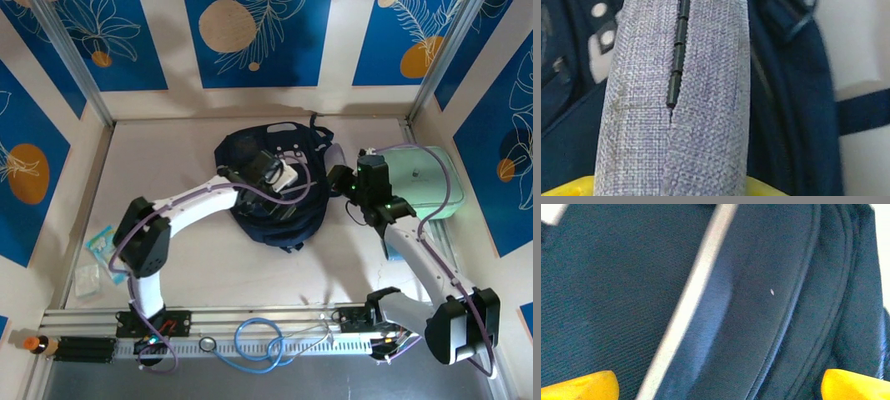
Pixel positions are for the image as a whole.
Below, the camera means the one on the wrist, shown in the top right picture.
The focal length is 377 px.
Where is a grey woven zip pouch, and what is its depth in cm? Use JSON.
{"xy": [672, 74], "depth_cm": 7.0}
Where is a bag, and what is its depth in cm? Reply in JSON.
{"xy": [548, 84], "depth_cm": 37.5}
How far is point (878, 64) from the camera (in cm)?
25.9
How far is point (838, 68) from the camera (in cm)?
27.5
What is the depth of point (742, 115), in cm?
7.0
